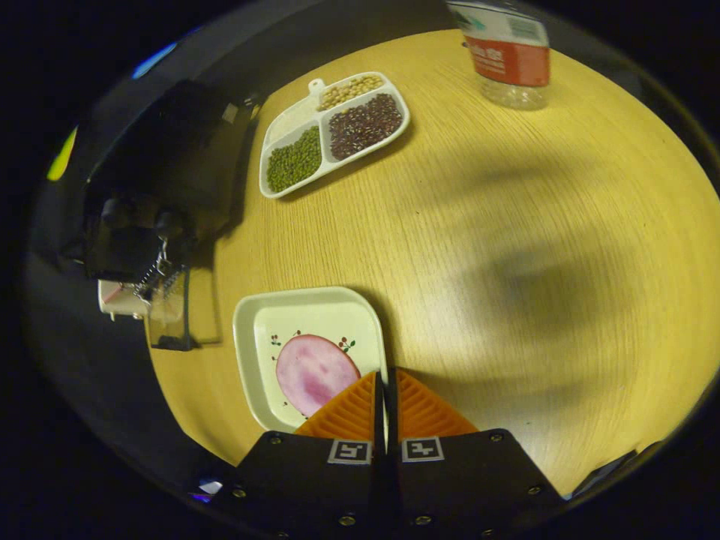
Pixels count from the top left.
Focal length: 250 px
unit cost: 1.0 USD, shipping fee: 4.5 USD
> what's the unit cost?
The unit cost is 1.0 USD.
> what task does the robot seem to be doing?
probably handling food on a table
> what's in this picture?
A wrist-camera view of a wooden table with a tray holding a pink round slice, a divided dish of beans and grains, a plastic bottle and a gripper with orange fingers.
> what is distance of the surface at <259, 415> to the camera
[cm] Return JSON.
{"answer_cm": 16.9}
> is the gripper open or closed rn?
looks closed
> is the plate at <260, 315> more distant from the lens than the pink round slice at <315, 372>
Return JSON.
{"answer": true}
